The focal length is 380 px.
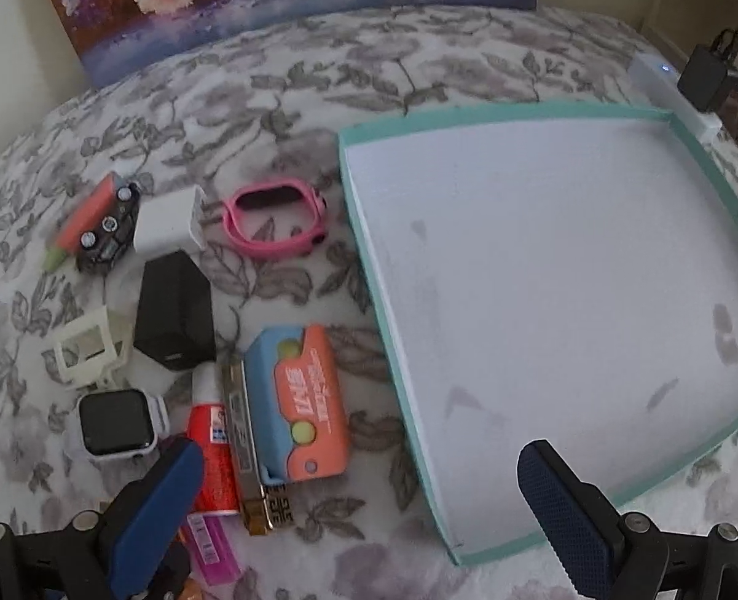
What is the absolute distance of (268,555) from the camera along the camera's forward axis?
0.143 meters

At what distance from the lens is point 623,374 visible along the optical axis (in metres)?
0.163

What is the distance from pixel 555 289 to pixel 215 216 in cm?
20.3

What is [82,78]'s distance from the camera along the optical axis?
0.372 metres

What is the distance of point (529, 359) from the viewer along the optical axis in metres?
0.171

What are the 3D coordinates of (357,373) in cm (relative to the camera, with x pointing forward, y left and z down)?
(17.8, 0.5, 3.5)

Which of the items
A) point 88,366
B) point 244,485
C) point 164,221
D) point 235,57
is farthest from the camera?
point 235,57

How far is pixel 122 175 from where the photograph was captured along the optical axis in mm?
260

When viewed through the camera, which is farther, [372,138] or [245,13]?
[245,13]

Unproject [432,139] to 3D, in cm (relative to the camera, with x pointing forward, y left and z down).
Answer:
(22.2, -4.0, -10.2)

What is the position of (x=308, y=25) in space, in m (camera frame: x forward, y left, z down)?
(0.336, 0.063, -0.307)

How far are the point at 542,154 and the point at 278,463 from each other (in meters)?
0.241

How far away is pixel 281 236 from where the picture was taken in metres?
0.215

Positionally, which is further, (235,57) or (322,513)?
(235,57)

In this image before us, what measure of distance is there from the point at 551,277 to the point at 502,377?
6.4cm

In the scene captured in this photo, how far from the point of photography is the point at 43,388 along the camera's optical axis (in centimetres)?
18.7

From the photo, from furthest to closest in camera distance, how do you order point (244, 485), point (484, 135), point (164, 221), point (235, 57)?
point (235, 57), point (484, 135), point (164, 221), point (244, 485)

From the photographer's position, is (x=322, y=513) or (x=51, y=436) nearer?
(x=322, y=513)

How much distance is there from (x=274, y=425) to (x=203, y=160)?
0.688 feet

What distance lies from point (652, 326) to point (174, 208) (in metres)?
0.289

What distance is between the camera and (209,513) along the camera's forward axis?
136mm

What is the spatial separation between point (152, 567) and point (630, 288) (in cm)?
24.7

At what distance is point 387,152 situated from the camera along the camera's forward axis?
0.224m
